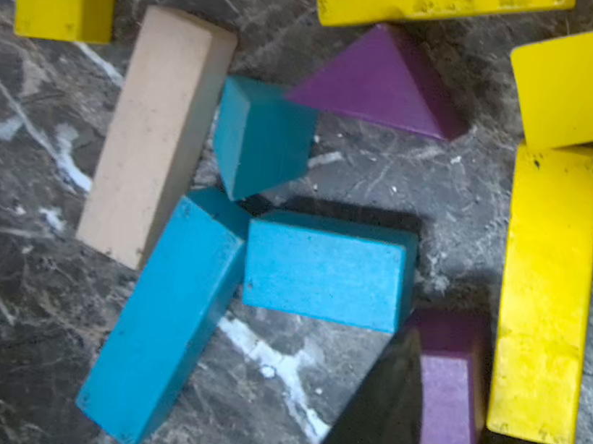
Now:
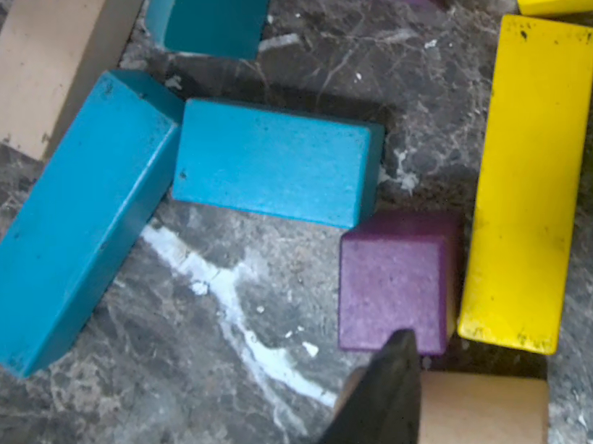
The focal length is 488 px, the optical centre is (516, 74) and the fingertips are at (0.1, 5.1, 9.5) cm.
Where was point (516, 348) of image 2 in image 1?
[538, 442]
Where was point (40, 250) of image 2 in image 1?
[140, 345]
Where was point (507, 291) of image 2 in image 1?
[528, 392]
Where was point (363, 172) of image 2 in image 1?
[401, 283]
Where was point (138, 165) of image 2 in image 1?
[213, 275]
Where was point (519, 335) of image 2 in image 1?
[540, 430]
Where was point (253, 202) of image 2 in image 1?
[309, 308]
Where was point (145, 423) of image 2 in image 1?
out of view
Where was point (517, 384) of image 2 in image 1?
out of view
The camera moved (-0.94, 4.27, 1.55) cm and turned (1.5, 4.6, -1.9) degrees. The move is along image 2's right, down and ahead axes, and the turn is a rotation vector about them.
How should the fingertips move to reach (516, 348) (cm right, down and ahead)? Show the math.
In image 1: (538, 442)
Lens distortion: small, but non-square pixels can throw off triangulation
Estimated depth ≈ 15.7 cm
Right of the camera ≈ 0.0 cm
Down from the camera ≈ 8.2 cm
From the fingertips = (right, down, depth) − fingertips = (0.0, 8.2, 15.7) − (0.1, 5.1, 9.5) = (-0.1, 3.1, 6.2) cm
Between the fingers? no
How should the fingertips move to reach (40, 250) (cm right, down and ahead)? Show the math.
In image 1: (140, 345)
Lens distortion: small, but non-square pixels can throw off triangulation
Estimated depth ≈ 15.1 cm
Right of the camera ≈ -14.8 cm
Down from the camera ≈ 5.1 cm
From the fingertips = (right, down, depth) − fingertips = (-14.8, 5.1, 15.1) − (0.1, 5.1, 9.5) = (-14.9, 0.0, 5.6) cm
Between the fingers? no
